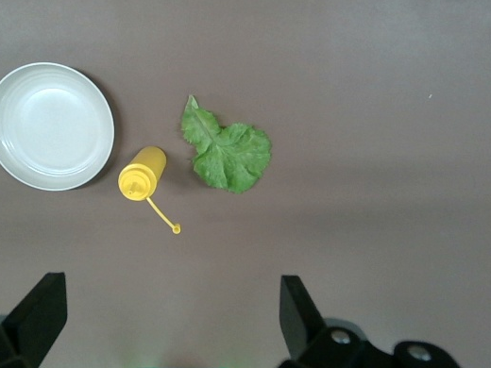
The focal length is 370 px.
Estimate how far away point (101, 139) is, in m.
0.573
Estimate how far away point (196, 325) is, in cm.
64.7
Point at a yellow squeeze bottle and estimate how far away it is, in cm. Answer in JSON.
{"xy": [141, 175], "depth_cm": 44.2}
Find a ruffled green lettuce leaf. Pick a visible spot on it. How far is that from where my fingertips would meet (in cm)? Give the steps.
Where the fingertips would meet: at (176, 283), depth ≈ 16.4 cm
Ruffled green lettuce leaf: at (228, 152), depth ≈ 57.2 cm
Ahead = object depth - fingertip depth = 57.2 - 16.4 = 40.8 cm
Right of the fingertips ≈ 5.4 cm
Down from the fingertips ≈ -5.7 cm
Straight-line distance = √(ahead² + right² + down²) = √(40.8² + 5.4² + (-5.7)²) = 41.5 cm
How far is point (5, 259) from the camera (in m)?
0.626
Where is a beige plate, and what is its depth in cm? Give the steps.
Position in the image: (48, 125)
Edges: (49, 62), (49, 190)
Size in the image = 190 - 62 = 128 px
Actual size ≈ 19.7 cm
Depth = focal length · actual size / size in the image = 370 · 19.7 / 128 = 56.9 cm
